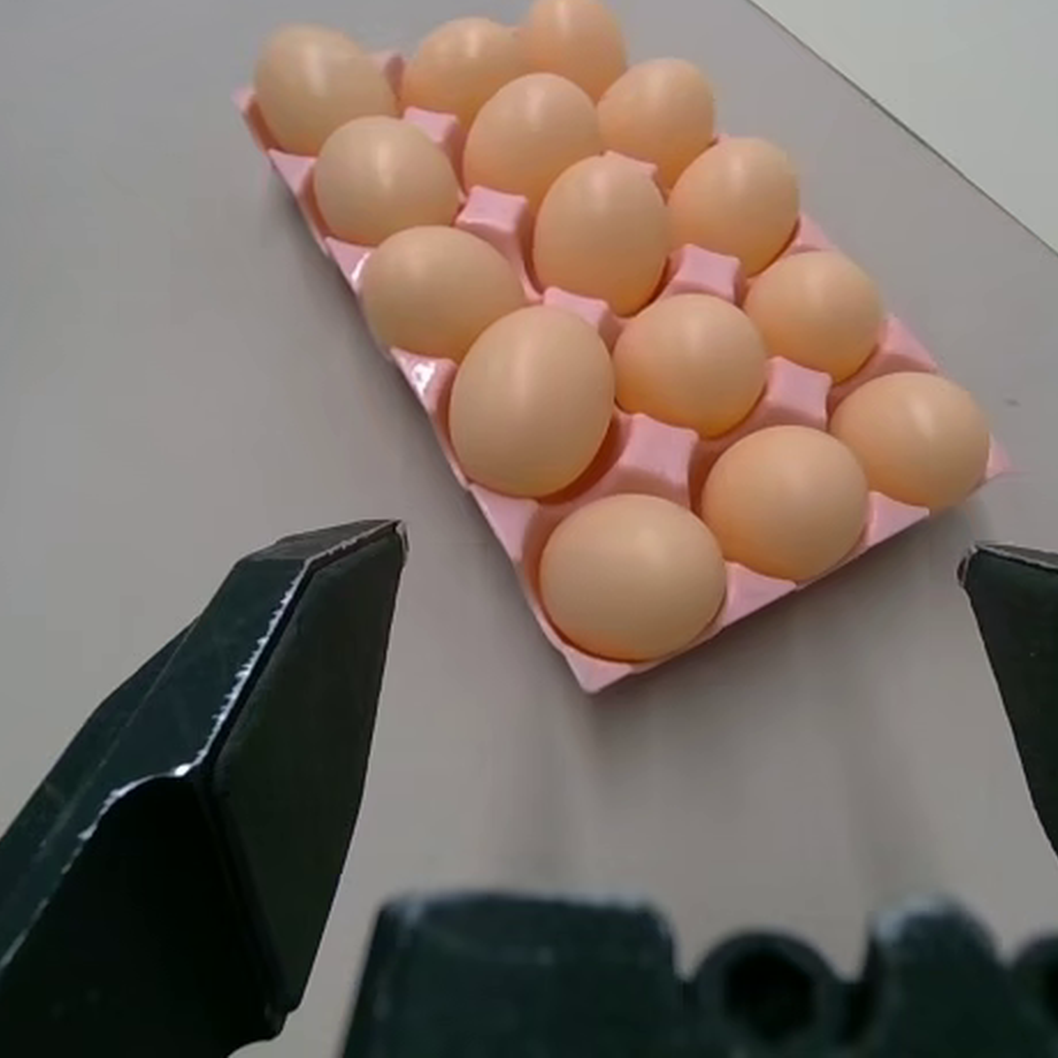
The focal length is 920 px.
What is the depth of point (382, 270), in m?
0.236
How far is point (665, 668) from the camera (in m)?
0.228
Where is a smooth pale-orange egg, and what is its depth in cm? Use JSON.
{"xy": [631, 573], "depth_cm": 19.8}
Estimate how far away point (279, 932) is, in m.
0.064
